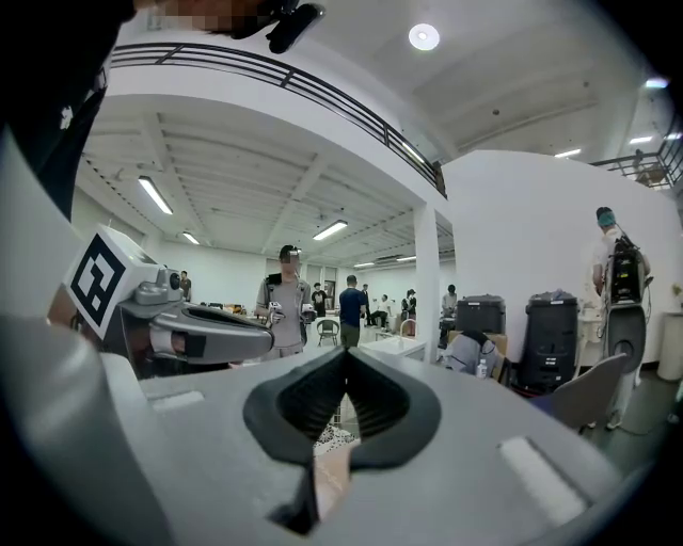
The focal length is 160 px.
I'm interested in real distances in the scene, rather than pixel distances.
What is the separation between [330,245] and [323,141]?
3.751 metres

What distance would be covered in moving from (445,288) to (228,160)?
19.305 feet

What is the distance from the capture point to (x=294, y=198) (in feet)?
7.046

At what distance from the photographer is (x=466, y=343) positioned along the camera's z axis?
3.529 feet

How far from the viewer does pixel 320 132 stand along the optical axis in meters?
1.112

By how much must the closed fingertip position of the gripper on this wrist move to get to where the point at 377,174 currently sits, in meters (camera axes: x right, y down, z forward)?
(0.340, -1.044, 1.453)

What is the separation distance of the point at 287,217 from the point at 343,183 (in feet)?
3.924

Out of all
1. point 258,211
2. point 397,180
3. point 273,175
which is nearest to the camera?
point 397,180

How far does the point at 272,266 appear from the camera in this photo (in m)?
5.526

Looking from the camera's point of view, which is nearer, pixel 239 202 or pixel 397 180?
pixel 397 180

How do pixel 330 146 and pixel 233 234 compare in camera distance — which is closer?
pixel 330 146

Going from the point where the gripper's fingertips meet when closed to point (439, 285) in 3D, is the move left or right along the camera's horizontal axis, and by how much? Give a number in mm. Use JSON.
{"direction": "right", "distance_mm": 1216}

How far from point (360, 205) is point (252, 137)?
1843mm

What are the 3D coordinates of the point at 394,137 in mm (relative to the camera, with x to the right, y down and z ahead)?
(766, -2065, 2081)

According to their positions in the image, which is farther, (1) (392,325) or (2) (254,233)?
(1) (392,325)

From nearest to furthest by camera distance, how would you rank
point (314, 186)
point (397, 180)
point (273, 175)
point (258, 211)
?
point (397, 180) < point (273, 175) < point (314, 186) < point (258, 211)

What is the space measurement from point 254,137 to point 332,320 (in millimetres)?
3624

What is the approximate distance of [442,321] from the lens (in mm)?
2873

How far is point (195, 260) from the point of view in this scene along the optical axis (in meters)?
4.150

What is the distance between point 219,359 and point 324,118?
1.767 metres

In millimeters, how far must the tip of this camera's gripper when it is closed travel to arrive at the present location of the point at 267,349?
72

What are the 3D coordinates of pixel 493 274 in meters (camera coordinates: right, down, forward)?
(2.141, 0.111, 1.845)

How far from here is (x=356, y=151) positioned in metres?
1.318

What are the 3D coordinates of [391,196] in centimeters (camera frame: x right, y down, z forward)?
(69.7, -108.7, 231.5)

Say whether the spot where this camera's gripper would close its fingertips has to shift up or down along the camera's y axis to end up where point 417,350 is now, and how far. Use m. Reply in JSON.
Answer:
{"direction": "down", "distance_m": 0.901}

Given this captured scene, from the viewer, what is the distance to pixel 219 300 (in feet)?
14.702

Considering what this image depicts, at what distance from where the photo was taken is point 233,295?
15.532 ft
